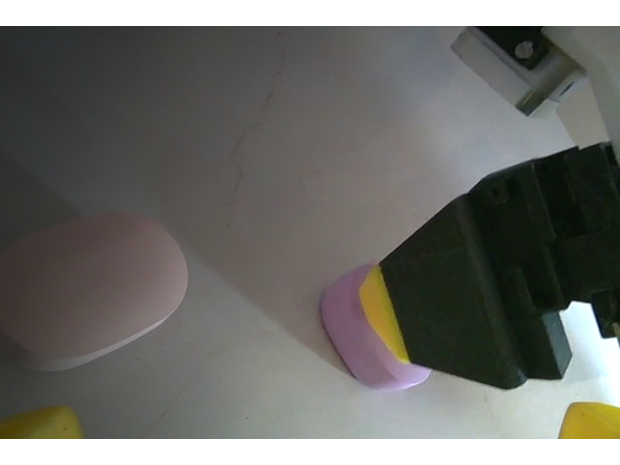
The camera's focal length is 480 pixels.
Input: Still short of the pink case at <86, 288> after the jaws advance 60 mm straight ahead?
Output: no
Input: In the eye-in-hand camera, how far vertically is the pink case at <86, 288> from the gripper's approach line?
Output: 3 mm up
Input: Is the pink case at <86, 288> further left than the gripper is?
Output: yes
